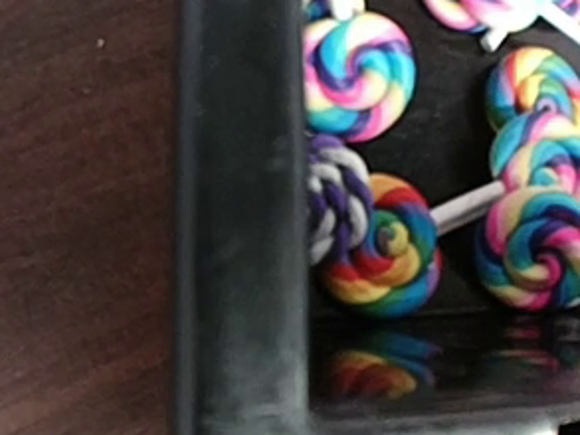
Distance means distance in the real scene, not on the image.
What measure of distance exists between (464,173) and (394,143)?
1.8 cm

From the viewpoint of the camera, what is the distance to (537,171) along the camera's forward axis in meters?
0.130

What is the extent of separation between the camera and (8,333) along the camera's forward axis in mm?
173

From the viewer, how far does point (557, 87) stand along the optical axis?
137 millimetres

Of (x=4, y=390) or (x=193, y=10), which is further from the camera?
(x=4, y=390)

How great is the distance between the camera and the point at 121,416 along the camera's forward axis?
0.179 metres

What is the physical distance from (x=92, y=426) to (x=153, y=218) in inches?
2.45

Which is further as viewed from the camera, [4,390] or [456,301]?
[4,390]

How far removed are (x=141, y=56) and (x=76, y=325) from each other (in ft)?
0.254

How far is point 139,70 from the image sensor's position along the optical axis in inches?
7.03

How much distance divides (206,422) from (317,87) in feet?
0.270

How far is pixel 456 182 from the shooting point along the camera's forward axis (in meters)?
0.145

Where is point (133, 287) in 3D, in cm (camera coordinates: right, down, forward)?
(-4.3, 1.9, 17.9)

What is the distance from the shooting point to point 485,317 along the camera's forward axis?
133mm

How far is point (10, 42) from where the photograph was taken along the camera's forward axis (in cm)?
17.2

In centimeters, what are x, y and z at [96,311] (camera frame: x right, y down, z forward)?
(-5.4, 2.6, 17.8)

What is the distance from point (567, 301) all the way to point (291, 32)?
0.333ft

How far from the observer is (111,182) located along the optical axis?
178mm

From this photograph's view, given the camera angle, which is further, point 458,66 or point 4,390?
point 4,390

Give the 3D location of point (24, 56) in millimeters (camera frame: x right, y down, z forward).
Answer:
(-74, -46, 173)

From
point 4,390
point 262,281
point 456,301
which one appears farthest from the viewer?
point 4,390

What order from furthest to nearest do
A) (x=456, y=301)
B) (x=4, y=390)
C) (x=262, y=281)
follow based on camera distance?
(x=4, y=390) → (x=456, y=301) → (x=262, y=281)
